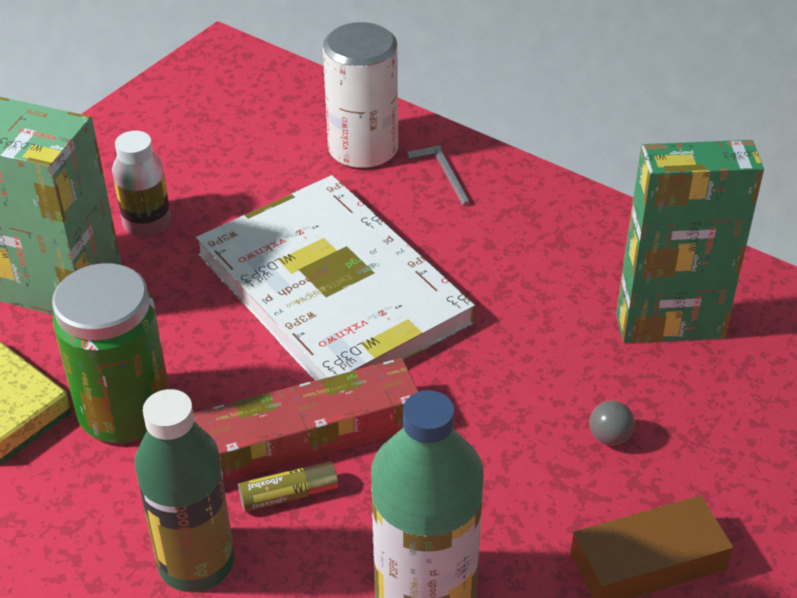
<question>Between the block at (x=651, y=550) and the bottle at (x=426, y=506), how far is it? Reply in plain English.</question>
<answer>The segment joining the bottle at (x=426, y=506) and the block at (x=651, y=550) has a length of 0.197 metres.</answer>
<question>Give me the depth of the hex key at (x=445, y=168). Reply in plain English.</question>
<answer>In this image, the depth of the hex key at (x=445, y=168) is roughly 1.260 metres.</answer>
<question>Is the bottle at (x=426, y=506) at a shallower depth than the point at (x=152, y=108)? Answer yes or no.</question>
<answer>yes</answer>
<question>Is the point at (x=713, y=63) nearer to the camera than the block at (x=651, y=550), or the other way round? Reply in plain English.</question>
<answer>Comparing the block at (x=651, y=550) with the point at (x=713, y=63), the nearer to the camera is the block at (x=651, y=550).</answer>
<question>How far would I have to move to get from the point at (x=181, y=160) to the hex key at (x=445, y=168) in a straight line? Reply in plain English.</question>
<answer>In the real scene, the point at (x=181, y=160) and the hex key at (x=445, y=168) are separated by 0.248 metres, point to point.</answer>
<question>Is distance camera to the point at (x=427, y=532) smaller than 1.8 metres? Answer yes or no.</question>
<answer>yes</answer>
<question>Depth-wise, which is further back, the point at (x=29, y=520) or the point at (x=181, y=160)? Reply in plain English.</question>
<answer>Depth comparison of the point at (x=29, y=520) and the point at (x=181, y=160): the farther is the point at (x=181, y=160).</answer>
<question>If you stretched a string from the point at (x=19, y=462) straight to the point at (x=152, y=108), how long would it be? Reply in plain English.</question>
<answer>Straight-line distance, the point at (x=19, y=462) to the point at (x=152, y=108): 0.445 metres.</answer>
